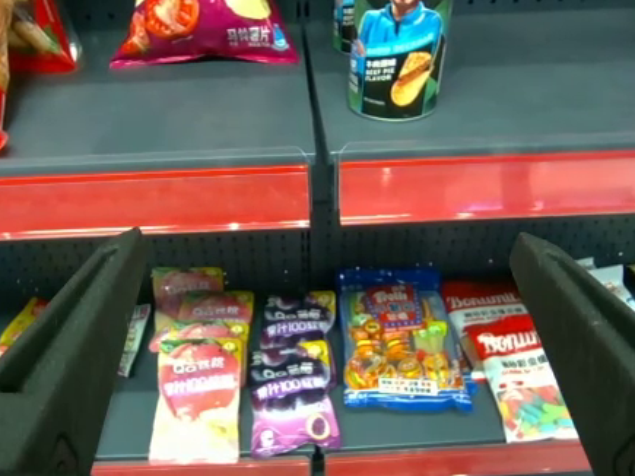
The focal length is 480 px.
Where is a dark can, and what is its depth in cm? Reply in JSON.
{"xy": [397, 57], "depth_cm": 31.1}
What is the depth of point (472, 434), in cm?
59.5
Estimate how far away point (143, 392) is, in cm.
64.9
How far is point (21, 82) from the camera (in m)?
0.415
